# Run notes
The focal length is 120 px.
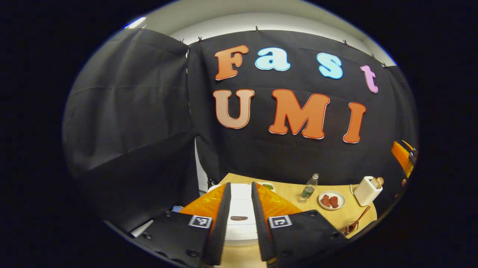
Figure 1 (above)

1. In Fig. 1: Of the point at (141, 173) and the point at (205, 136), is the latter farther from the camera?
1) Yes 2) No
1) Yes
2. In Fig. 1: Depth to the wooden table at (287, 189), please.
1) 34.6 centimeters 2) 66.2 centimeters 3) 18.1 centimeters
2) 66.2 centimeters
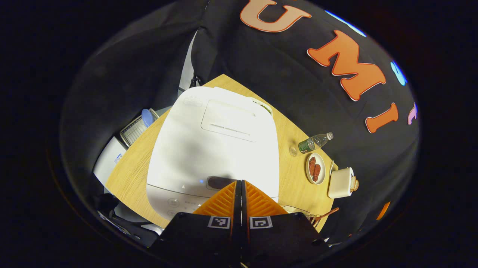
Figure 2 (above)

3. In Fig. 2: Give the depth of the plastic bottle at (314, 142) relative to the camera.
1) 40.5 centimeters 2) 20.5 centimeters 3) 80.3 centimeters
1) 40.5 centimeters
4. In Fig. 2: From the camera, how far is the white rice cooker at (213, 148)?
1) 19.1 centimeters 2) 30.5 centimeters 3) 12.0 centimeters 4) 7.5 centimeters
1) 19.1 centimeters
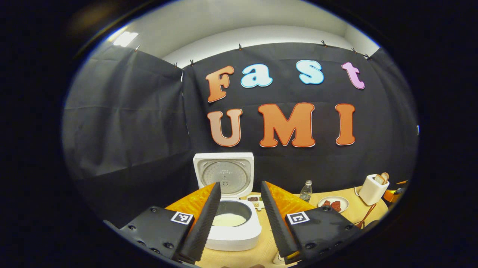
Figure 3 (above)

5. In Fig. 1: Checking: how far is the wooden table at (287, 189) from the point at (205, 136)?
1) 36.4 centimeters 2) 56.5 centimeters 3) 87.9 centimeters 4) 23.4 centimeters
3) 87.9 centimeters
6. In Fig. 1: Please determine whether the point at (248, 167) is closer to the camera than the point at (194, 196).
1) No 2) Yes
2) Yes
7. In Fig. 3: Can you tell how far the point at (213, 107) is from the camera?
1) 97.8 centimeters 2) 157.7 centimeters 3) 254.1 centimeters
1) 97.8 centimeters
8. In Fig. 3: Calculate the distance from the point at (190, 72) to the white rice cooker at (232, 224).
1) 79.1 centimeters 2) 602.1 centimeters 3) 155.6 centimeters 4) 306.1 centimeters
3) 155.6 centimeters
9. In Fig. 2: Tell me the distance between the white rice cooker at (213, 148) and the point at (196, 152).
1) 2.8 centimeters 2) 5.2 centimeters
1) 2.8 centimeters
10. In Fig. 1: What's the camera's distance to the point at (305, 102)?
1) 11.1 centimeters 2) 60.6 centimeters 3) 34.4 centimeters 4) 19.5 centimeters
2) 60.6 centimeters
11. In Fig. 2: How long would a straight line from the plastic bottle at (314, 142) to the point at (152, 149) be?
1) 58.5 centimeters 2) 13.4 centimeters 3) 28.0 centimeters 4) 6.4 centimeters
1) 58.5 centimeters
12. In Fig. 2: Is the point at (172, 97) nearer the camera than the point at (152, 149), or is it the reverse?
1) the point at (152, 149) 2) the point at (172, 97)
1) the point at (152, 149)
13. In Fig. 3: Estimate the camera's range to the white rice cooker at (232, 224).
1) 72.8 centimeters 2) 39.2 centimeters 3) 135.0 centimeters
2) 39.2 centimeters
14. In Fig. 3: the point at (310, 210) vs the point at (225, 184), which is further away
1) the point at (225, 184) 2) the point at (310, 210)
1) the point at (225, 184)
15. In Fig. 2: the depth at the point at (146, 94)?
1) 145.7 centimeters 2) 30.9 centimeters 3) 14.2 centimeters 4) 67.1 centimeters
4) 67.1 centimeters
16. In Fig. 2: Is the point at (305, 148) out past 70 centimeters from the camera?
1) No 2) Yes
1) No
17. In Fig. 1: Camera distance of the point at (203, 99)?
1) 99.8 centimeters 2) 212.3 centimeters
1) 99.8 centimeters
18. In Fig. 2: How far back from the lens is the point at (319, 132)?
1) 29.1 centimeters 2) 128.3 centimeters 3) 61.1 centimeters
3) 61.1 centimeters
